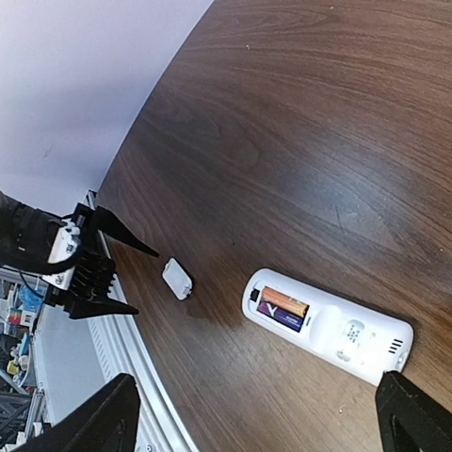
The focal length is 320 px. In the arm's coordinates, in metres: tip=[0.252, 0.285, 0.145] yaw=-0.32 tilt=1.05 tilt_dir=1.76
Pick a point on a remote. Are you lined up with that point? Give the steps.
Remote: at (329, 325)
Spot straight below the gripper: (390, 370)
Gap right in the image ≈ -0.033 m
Gap up in the image ≈ 0.035 m
Image right, in the arm's axes = (cos(yaw), sin(yaw)) = (cos(-0.32), sin(-0.32)) = (0.949, -0.315)
Image up, in the arm's axes = (-sin(yaw), cos(yaw)) = (0.315, 0.949)
Move = gap right * image right + gap up * image up = -0.033 * (0.949, -0.315) + 0.035 * (0.315, 0.949) = (-0.020, 0.044) m
Target = tip + move = (0.252, 0.285) + (-0.020, 0.044) = (0.232, 0.329) m
Length of the move = sqrt((-0.020)^2 + 0.044^2) = 0.048 m
Lined up (within 0.02 m)? 0.048 >= 0.02, so no
